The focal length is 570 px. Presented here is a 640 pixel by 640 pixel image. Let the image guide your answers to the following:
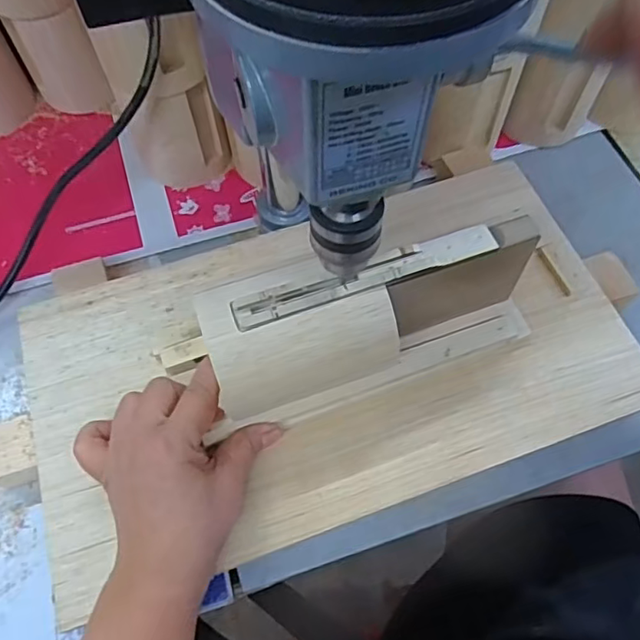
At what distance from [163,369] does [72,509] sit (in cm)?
9.7

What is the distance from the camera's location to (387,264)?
311 mm

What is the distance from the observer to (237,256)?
41.6 centimetres

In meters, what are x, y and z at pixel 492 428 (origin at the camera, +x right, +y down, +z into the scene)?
(0.107, 0.067, 0.354)

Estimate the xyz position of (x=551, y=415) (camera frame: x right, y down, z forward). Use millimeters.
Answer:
(145, 60, 358)

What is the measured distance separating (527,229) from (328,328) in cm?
13.1

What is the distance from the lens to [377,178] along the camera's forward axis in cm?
20.9

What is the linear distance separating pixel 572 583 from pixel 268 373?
0.932 feet

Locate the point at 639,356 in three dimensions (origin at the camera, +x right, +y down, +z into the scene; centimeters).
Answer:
(20.9, 2.4, 37.3)

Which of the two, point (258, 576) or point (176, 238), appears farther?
point (176, 238)

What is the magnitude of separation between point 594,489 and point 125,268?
41.0 cm

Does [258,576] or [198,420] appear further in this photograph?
[258,576]

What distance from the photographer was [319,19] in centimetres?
12.4

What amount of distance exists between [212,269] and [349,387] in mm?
134

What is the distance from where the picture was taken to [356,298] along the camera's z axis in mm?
301

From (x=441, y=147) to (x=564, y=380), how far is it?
21.7 centimetres

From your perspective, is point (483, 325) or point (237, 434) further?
point (483, 325)

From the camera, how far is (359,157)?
196 millimetres

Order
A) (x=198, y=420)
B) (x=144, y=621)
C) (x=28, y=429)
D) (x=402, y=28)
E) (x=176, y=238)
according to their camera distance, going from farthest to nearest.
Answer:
(x=176, y=238), (x=28, y=429), (x=198, y=420), (x=144, y=621), (x=402, y=28)

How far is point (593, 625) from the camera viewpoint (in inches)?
15.07

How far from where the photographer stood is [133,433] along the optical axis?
305mm

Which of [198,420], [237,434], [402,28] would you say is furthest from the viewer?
[237,434]

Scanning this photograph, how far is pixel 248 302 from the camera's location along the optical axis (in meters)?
0.30
